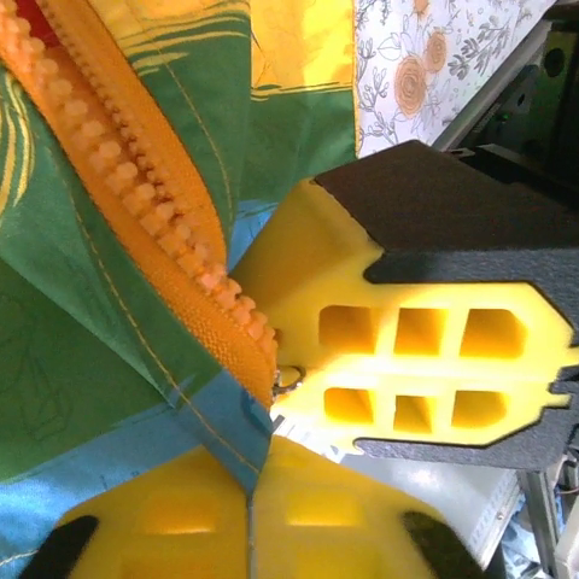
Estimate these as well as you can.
Operator: Homework: given the wrist camera view, must the robot's hand move up or down to point directly at the orange zipper teeth at (127, 180)?
Robot: Up, as the camera sees it.
Operator: Estimate how far from the lens the orange zipper teeth at (127, 180) is. Use cm.
Robot: Somewhere near 7.0 cm.
Operator: The orange zipper teeth at (127, 180), relative to the gripper: left side or right side?
Robot: Left, I think.
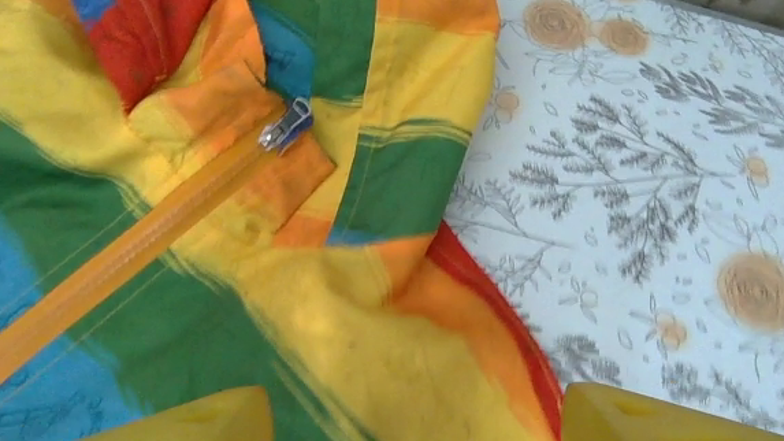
Operator: Estimate how far from the lens the metal zipper slider is. Use cm.
Robot: Somewhere near 24.1 cm.
Operator: The metal zipper slider, relative to the gripper: left side or right side?
Robot: Left, I think.
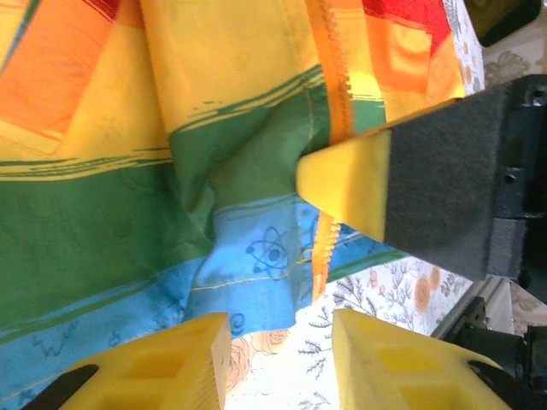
Operator: Estimate how far from the lens the orange zipper is. Use cm.
Robot: Somewhere near 13.7 cm.
Operator: The orange zipper, relative to the gripper: left side or right side?
Robot: Right, I think.
